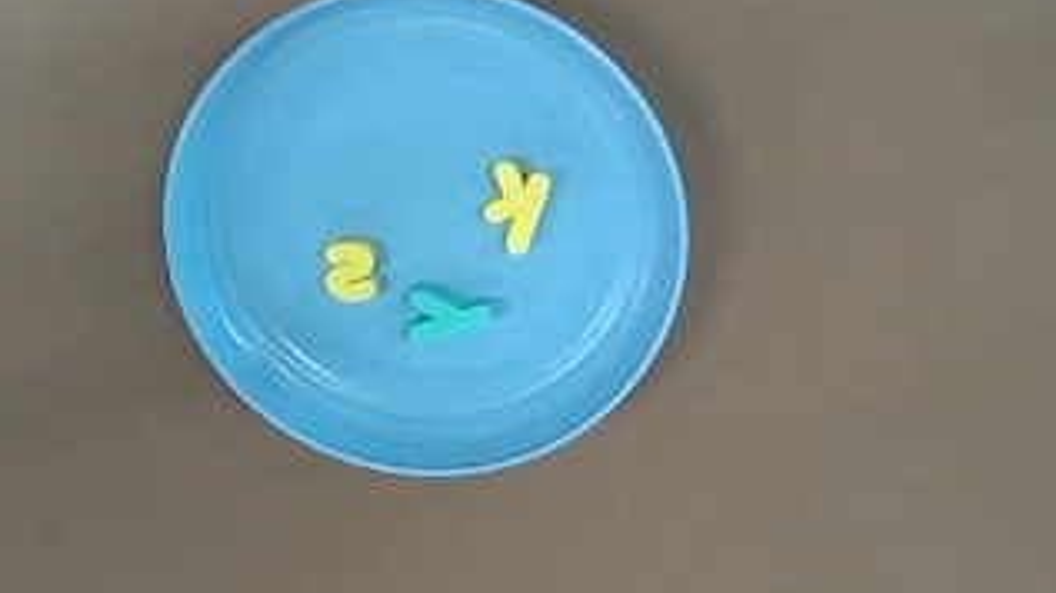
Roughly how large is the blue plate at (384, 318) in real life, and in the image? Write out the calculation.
True size ≈ 19.6 cm
Edges: (244, 45), (609, 410)
Size in pixels = √((609 − 244)² + (410 − 45)²) = 516 px
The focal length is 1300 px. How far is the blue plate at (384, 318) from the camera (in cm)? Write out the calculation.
Distance = focal length × true size ÷ size in pixels = 1300 × 19.6 ÷ 516 = 49.4 cm
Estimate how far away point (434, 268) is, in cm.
50.7
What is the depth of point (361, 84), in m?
0.482
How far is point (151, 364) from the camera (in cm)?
54.2
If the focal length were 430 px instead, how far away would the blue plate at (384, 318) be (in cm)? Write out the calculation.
Distance = focal length × true size ÷ size in pixels = 430 × 19.6 ÷ 516 = 16.3 cm
